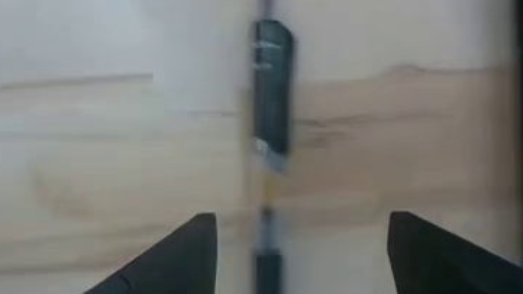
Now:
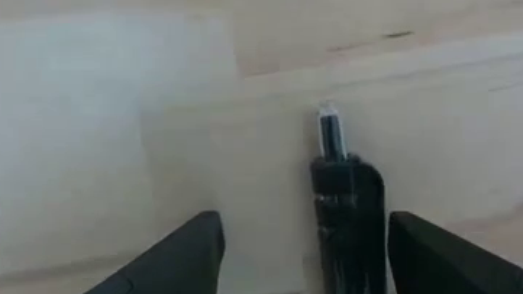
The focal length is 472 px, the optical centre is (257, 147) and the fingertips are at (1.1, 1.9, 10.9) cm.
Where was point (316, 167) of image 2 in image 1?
[250, 28]
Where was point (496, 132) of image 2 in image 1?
[371, 22]
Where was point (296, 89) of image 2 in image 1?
out of view
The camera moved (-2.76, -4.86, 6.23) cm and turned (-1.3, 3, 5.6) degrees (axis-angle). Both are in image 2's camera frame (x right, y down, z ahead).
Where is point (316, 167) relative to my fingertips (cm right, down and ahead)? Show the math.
Same point in image 1: (250, 28)
Lens distortion: small
Corrected for the turn = (250, 28) rotated by (1.3, -3, -5.6) degrees = (213, 19)
Disparity in y = 19 - 167 = -148 px
Pixels from centre = 19 - 147 = -128 px
Depth = (focal length · move down - pixels from centre · move ahead) / disparity = (472 · (-4.86) - (-128) · 6.23) / (-148) = (-2293.92 - (-797.44)) / (-148) = -1496.48 / (-148) = 10.1 cm
Right of the camera = (x - centre x) · depth / focal length = (316 - 257) · 10.1 / 472 = 1.3 cm
Down from the camera = (y - centre y) · depth / focal length = (167 - 147) · 10.1 / 472 = 0.4 cm
Offset = (right, down, depth) - fingertips = (1.3, 0.4, 10.1) - (1.1, 1.9, 10.9) = (0.2, -1.5, -0.8) cm
Would closing now pinch that exact spot? maybe
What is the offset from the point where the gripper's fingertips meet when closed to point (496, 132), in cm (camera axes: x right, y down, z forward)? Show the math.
Same point in image 1: (371, 22)
Lens distortion: small
Corrected for the turn = (371, 22) rotated by (1.3, -3, -5.6) degrees = (333, 3)
Disparity in x = 333 - 496 = -163 px
Pixels from centre = 333 - 257 = 76 px
Depth = (focal length · move right - pixels from centre · move ahead) / disparity = (472 · (-2.76) - 76 · 6.23) / (-163) = (-1302.72 - 473.48) / (-163) = -1776.2 / (-163) = 10.9 cm
Right of the camera = (x - centre x) · depth / focal length = (496 - 257) · 10.9 / 472 = 5.5 cm
Down from the camera = (y - centre y) · depth / focal length = (132 - 147) · 10.9 / 472 = -0.3 cm
Offset = (right, down, depth) - fingertips = (5.5, -0.3, 10.9) - (1.1, 1.9, 10.9) = (4.4, -2.2, 0.0) cm
Would closing now pinch that exact spot? no
